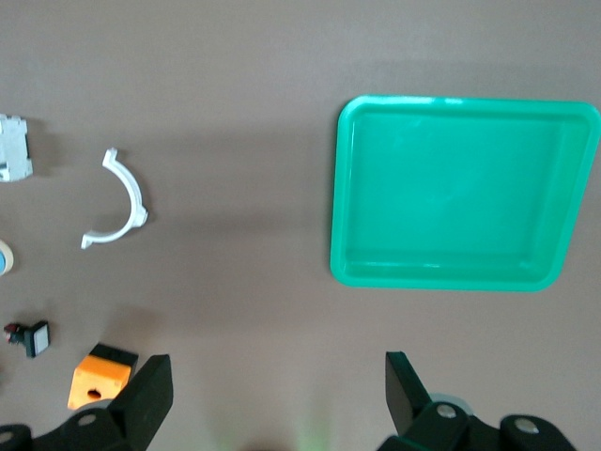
Query: Please tell me if, in the camera image, the end effector must shift up or down to be aimed at the green tray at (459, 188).
Result: up
Query: Estimate how much forward motion is left before the fingertips come level with the green tray. (Unit: metres)
Result: 0.348 m
Query: My fingers vs the green tray: how far apart, left to right? (Unit: metres)
Result: right by 0.232 m
